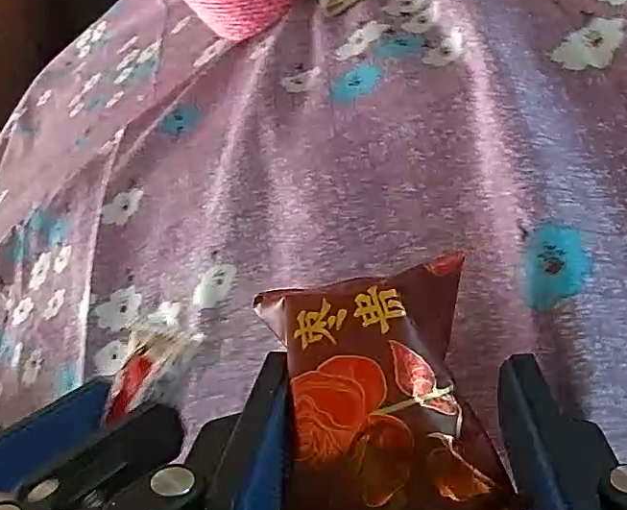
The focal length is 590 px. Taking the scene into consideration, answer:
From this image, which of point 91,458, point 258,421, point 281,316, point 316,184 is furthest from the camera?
point 316,184

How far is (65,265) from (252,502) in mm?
271

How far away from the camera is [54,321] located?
294 millimetres

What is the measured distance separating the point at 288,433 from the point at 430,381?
0.026 metres

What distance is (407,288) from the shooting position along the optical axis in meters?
0.114

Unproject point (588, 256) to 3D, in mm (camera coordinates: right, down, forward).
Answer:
(65, 1, 130)

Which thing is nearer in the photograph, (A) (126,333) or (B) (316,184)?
(B) (316,184)

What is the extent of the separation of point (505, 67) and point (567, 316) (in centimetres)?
9.4

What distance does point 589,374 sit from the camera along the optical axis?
114 millimetres

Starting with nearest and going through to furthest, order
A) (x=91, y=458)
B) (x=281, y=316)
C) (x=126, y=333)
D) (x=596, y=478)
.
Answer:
(x=596, y=478) → (x=281, y=316) → (x=91, y=458) → (x=126, y=333)

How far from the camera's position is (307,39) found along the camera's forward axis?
0.291 m

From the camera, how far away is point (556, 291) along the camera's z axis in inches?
5.14

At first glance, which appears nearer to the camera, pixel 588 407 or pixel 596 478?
pixel 596 478

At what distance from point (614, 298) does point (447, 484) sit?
0.210 ft

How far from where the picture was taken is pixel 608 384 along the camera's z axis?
11.0 centimetres

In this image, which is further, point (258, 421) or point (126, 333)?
point (126, 333)

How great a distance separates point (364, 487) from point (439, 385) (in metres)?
0.022

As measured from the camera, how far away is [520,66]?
0.177m

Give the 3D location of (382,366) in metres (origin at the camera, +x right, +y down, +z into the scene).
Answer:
(0.012, 0.020, 0.102)

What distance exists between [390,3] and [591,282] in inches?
7.46

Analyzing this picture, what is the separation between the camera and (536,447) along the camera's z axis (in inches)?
3.36

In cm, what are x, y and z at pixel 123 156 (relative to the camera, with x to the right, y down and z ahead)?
(-11.1, -5.5, 32.6)

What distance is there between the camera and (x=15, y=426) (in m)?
0.157
